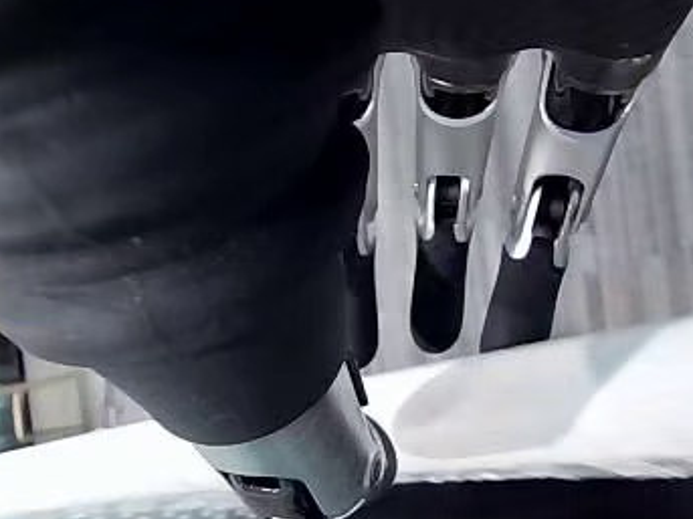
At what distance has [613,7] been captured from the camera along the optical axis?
75 millimetres

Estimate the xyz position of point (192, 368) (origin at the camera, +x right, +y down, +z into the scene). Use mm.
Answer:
(-17, 12, 65)

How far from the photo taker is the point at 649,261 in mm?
688

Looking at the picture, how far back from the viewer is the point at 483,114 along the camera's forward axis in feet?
0.451

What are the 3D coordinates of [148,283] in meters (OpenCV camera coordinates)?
(-0.019, 0.002, 0.059)

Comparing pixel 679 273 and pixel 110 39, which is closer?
pixel 110 39

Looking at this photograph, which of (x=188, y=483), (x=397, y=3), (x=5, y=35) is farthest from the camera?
(x=188, y=483)

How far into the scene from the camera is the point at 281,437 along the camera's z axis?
77 millimetres

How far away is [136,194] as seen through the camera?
0.052 meters

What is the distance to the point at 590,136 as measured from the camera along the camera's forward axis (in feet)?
0.448

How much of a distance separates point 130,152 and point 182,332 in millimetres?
20

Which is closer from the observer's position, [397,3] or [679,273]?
[397,3]

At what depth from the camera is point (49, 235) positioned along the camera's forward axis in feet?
0.175

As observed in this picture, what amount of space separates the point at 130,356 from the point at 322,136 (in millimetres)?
30

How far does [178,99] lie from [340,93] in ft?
0.059

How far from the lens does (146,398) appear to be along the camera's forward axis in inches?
2.76

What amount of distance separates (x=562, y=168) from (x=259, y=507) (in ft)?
0.337

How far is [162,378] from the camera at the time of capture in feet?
0.216

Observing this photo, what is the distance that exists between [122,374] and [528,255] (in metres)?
0.114

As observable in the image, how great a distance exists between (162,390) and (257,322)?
0.047ft

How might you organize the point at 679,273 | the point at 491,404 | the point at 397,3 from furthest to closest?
1. the point at 679,273
2. the point at 491,404
3. the point at 397,3

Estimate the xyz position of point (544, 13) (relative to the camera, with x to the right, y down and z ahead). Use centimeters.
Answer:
(2.3, -2.8, 7.5)

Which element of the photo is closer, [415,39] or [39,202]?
[39,202]
